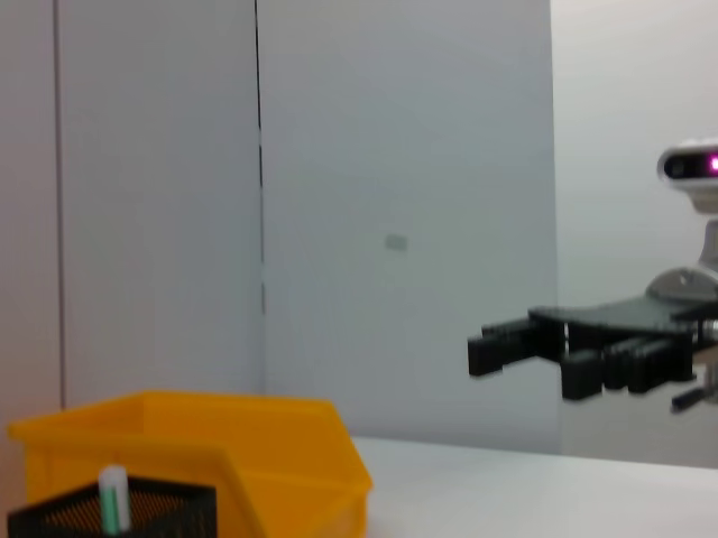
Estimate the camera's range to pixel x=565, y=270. Approximately 151.3 centimeters.
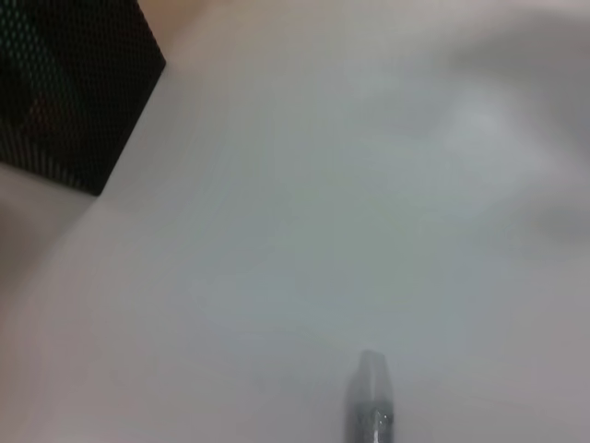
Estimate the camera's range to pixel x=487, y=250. Approximately 22.2 centimeters.
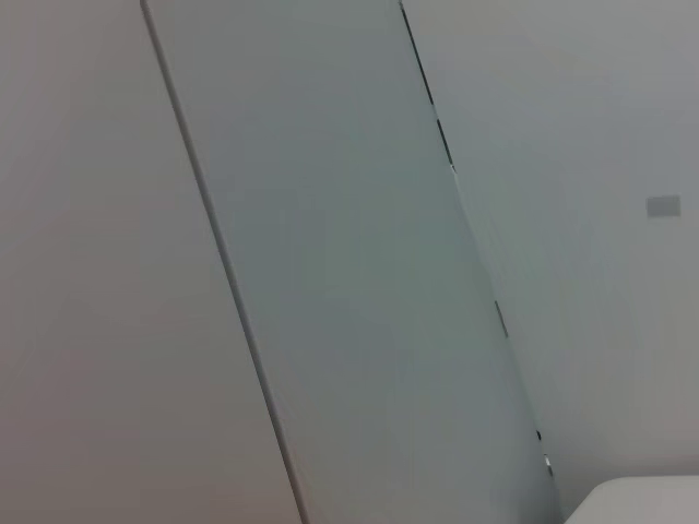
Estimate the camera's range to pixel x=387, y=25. Approximately 73.5 centimeters.
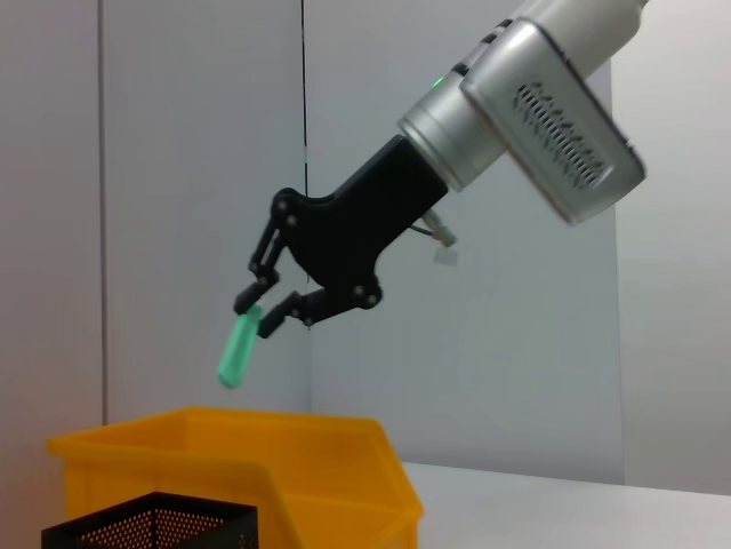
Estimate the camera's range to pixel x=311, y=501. Approximately 51.5 centimeters.
